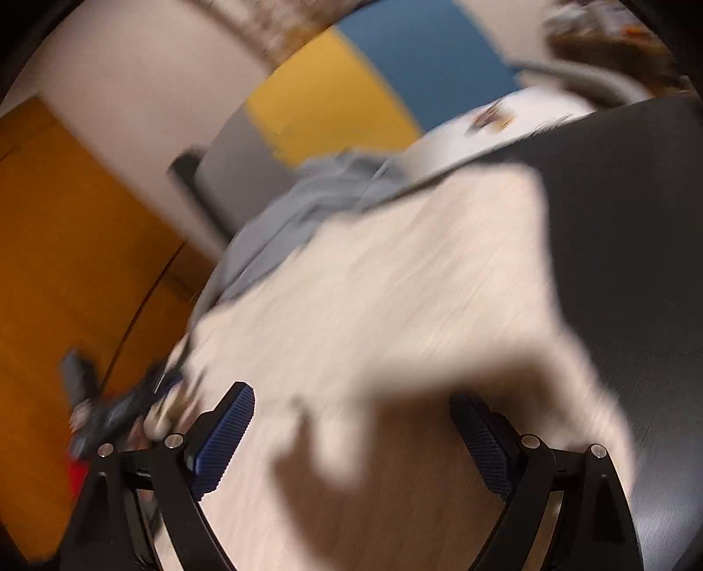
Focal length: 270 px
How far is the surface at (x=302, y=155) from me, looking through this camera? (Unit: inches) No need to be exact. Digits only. 28
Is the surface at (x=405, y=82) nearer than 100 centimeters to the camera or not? Yes
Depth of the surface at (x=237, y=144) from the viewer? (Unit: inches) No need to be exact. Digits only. 28
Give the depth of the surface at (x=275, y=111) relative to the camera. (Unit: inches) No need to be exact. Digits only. 25
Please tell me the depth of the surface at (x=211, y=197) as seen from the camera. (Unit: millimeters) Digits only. 848
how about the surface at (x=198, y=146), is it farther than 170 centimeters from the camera No
